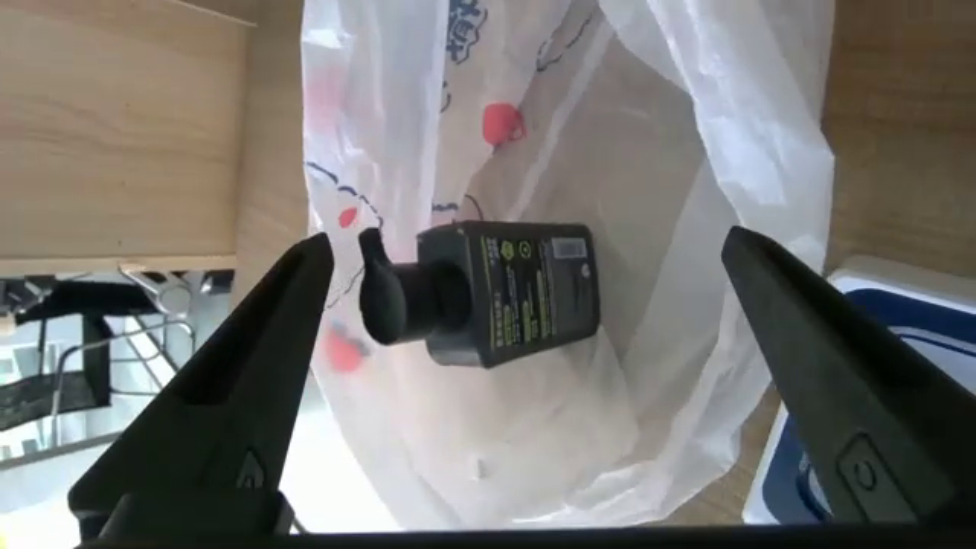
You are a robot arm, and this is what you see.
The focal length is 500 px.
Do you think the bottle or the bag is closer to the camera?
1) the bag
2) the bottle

2) the bottle

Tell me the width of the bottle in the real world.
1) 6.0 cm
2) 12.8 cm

1) 6.0 cm

